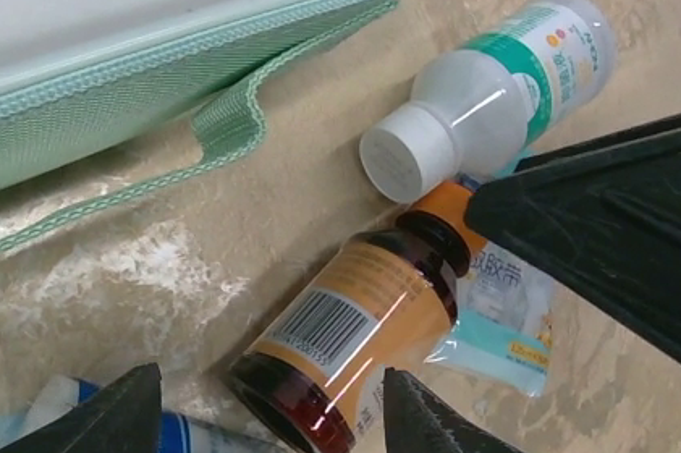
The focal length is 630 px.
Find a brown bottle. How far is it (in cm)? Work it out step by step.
Position in the image: (376, 313)
Edges: (325, 268), (422, 358)
Span in the image = √((422 − 325)² + (358 − 268)²) = 132 px
Physical span ≈ 4.1 cm
Depth = focal length × physical span ÷ span in the image = 630 × 4.1 ÷ 132 = 19.6 cm
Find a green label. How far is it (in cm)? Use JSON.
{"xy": [508, 50], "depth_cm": 20.9}
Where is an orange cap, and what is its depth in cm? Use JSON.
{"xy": [447, 201], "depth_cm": 21.0}
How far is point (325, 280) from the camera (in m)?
0.19
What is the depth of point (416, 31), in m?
0.24
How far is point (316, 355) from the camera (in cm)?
17.7
